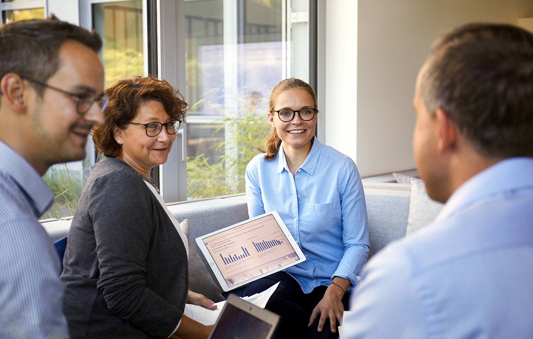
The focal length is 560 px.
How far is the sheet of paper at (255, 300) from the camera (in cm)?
205.5
